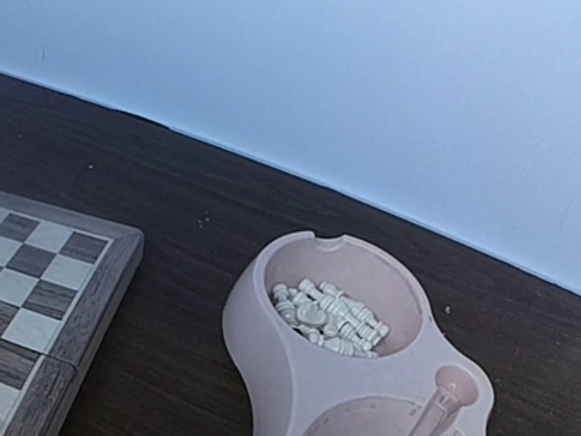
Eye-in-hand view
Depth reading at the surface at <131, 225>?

~41.4 cm.

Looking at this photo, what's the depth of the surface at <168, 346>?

~32.0 cm.

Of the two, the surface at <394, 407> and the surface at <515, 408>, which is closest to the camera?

The surface at <394, 407>.

